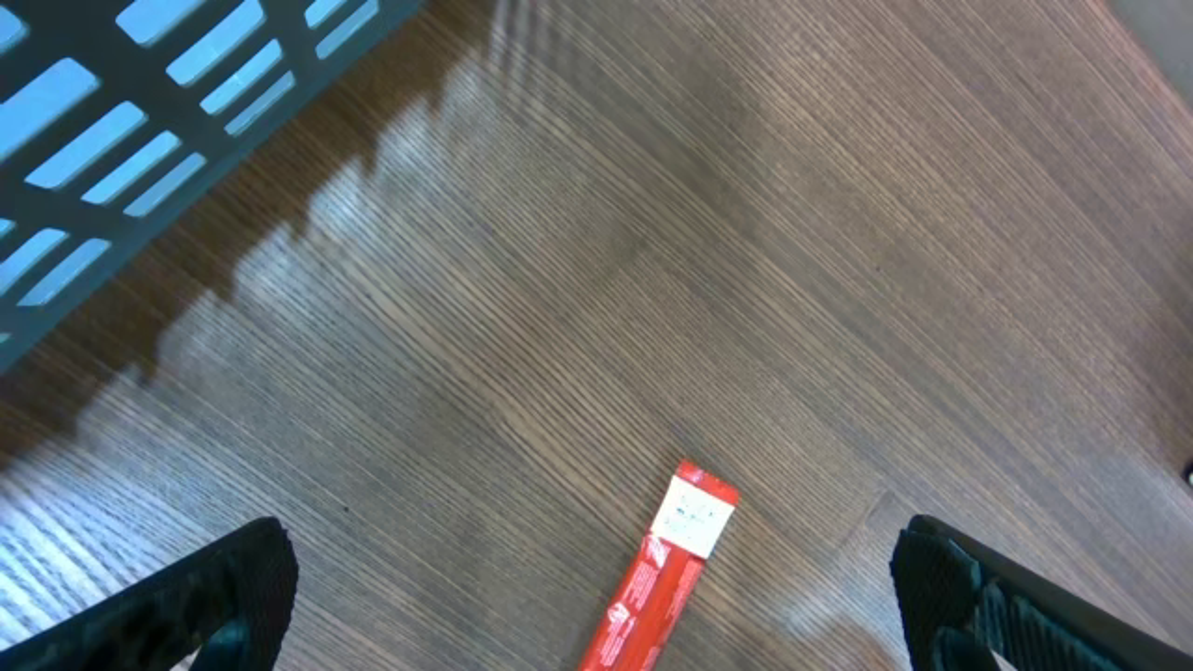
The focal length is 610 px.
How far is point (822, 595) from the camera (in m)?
0.274
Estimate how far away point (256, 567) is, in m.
0.086
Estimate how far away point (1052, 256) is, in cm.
30.9
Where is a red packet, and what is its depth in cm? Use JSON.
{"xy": [698, 506], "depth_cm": 25.5}
